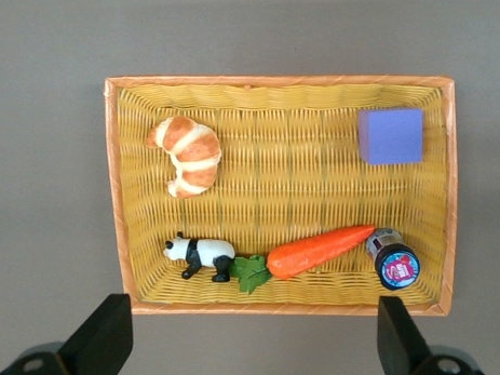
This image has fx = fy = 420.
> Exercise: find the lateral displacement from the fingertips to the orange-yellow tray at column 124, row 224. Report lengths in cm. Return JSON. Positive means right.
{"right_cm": -17.5}
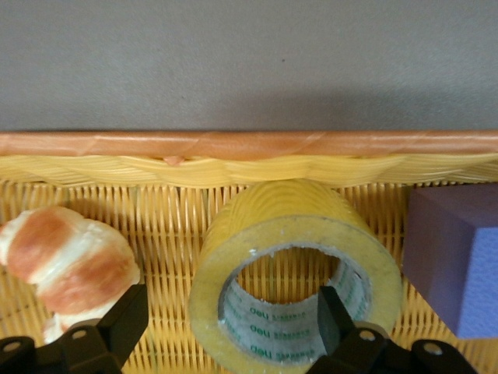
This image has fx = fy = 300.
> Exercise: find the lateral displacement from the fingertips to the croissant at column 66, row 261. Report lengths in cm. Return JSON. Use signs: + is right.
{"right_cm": -8.9}
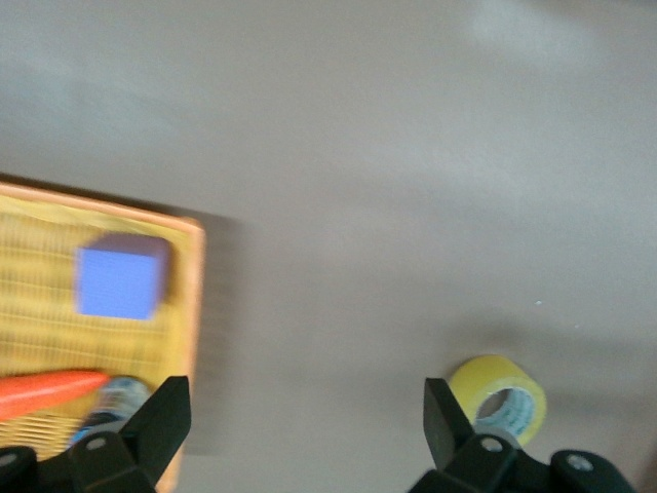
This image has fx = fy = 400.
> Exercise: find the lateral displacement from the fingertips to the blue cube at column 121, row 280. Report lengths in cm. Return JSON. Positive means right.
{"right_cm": -16.9}
